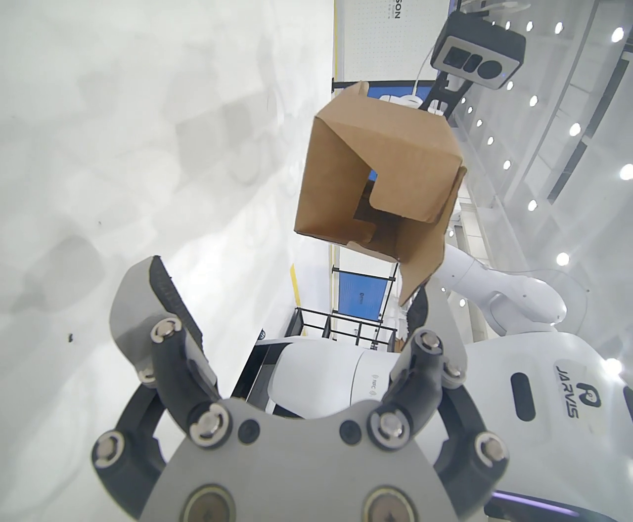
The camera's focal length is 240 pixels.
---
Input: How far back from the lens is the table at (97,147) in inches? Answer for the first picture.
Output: 4.6 inches
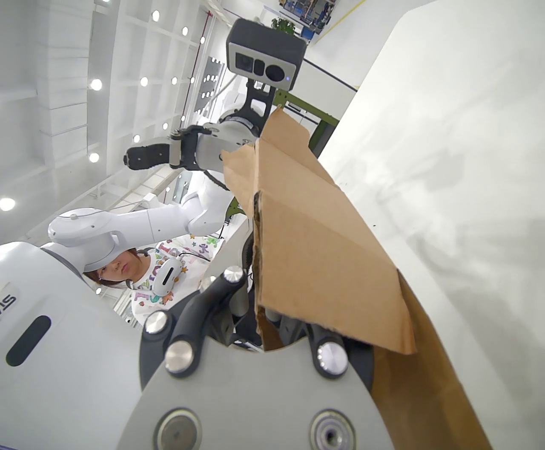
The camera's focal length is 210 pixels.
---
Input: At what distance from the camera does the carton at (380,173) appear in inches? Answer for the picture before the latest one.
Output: 5.0 inches
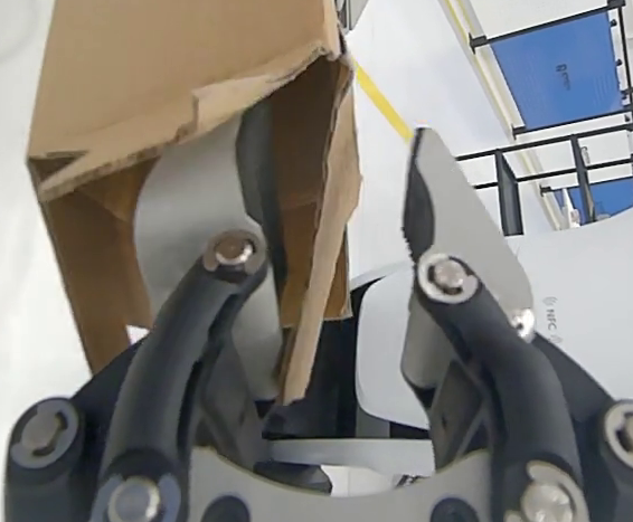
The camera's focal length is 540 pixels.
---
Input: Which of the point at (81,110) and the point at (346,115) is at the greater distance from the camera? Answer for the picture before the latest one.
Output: The point at (81,110)
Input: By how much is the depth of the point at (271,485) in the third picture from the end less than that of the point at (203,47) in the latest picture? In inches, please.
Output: 2.0 inches
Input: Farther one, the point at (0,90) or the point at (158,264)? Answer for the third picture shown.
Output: The point at (0,90)
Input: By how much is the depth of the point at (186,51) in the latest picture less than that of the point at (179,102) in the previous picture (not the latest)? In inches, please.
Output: 231.7 inches
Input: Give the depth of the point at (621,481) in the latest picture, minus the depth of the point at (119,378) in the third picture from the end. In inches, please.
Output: -3.3 inches
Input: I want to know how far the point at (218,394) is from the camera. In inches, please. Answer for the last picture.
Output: 3.4 inches
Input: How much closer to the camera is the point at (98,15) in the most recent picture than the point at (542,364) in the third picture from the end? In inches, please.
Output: 8.5 inches
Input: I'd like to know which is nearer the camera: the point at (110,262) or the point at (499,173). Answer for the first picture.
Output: The point at (110,262)
